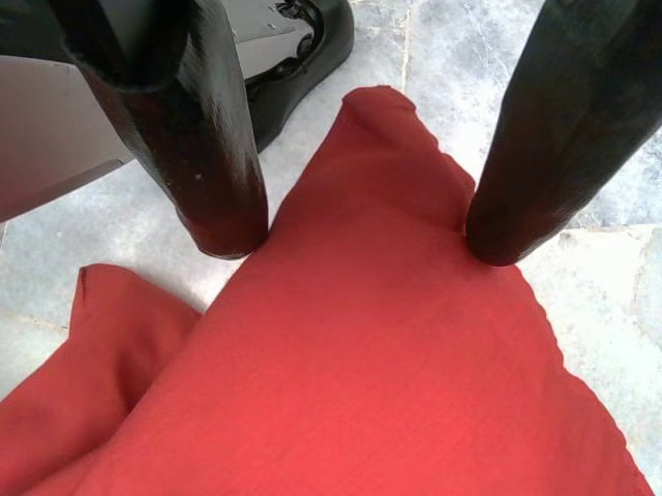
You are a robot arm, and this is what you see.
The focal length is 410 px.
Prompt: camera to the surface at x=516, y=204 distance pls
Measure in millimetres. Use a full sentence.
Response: The range from the camera to the surface at x=516, y=204 is 71 mm.

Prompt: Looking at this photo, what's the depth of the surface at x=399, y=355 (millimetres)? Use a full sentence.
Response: The surface at x=399, y=355 appears at a camera distance of 75 mm.

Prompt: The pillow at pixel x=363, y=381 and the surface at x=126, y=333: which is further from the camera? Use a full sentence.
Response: When the pillow at pixel x=363, y=381 and the surface at x=126, y=333 are compared by camera distance, the farther is the surface at x=126, y=333.

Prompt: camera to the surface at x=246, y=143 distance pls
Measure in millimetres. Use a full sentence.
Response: The camera is separated from the surface at x=246, y=143 by 69 mm.

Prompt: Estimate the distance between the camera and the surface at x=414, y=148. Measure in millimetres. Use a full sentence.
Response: By my estimate, the surface at x=414, y=148 is 108 mm from the camera.

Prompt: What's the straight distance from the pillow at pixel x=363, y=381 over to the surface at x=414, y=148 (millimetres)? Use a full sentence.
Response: The vector from the pillow at pixel x=363, y=381 to the surface at x=414, y=148 has a length of 64 mm.

